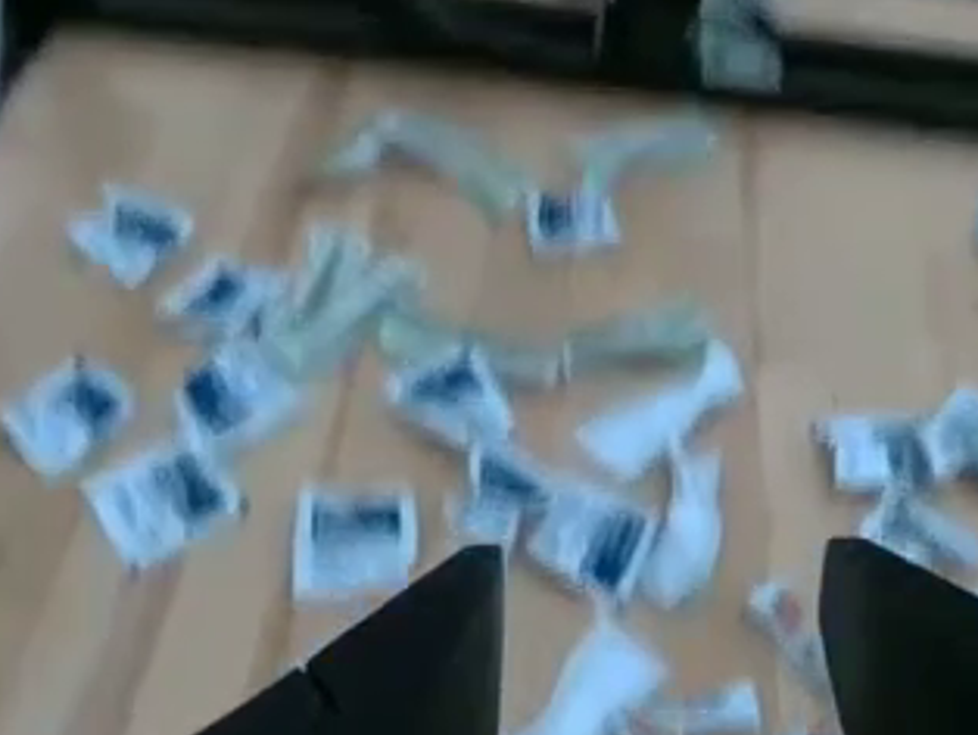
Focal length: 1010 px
The estimated distance from the white printed sachet located at (x=353, y=521) to the white printed packet located at (x=63, y=418) is 138 mm.
A gripper closing on the white printed sachet located at (x=353, y=521) needs an opening of about 49 mm.
Width-wise, the white printed packet located at (x=63, y=418) comes in at 51 mm.
From where the picture was taken, the white printed packet located at (x=63, y=418) is about 432 mm away.
From where the picture was taken, the white printed sachet located at (x=353, y=521) is about 412 mm away.
